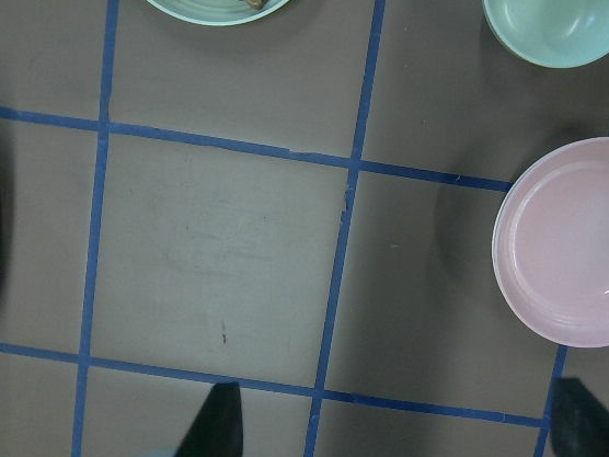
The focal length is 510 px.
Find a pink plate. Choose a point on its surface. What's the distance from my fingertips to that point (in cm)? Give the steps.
Where the fingertips would meet: pixel (392, 390), depth ~ 16.0 cm
Pink plate: pixel (597, 240), depth ~ 50.0 cm
Ahead = object depth - fingertip depth = 50.0 - 16.0 = 34.0 cm
Right of the fingertips ~ 22.7 cm
Down from the fingertips ~ -2.5 cm
Straight-line distance = sqrt(ahead**2 + right**2 + down**2) = sqrt(34.0**2 + 22.7**2 + (-2.5)**2) = 41.0 cm
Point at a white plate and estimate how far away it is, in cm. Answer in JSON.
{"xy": [200, 4], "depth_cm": 46.1}
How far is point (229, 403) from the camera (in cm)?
13.4
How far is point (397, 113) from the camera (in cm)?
48.4
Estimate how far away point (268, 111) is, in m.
0.483
